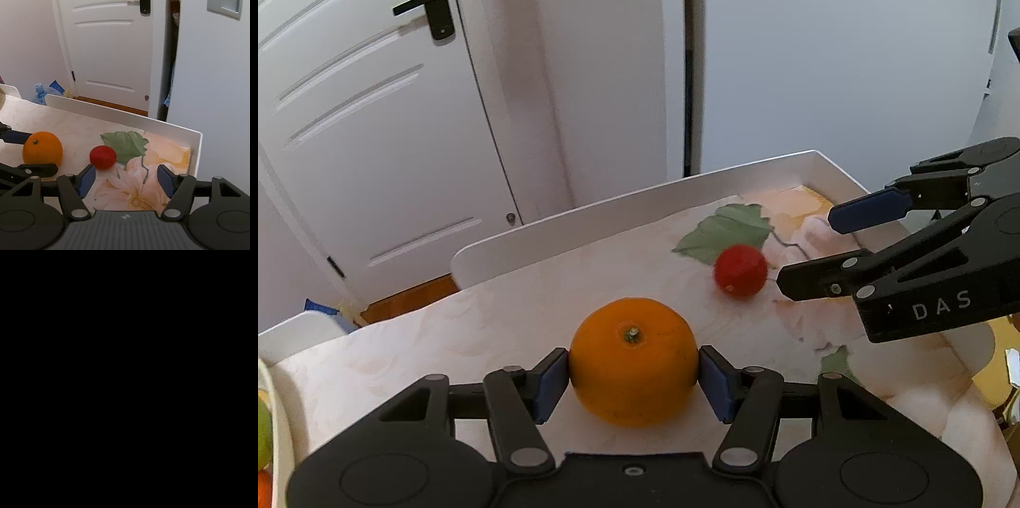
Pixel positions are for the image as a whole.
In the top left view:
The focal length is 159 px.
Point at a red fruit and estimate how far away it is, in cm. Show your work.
Location: (103, 157)
Opposite edges: (93, 148), (112, 166)
Span in the image = √((112 - 93)² + (166 - 148)²) = 26 px
Real span ≈ 3.3 cm
Depth = focal length × real span / span in the image = 159 × 3.3 / 26 = 20.2 cm
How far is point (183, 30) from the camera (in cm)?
17.0
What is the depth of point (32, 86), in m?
1.087
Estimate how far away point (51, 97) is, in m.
0.265
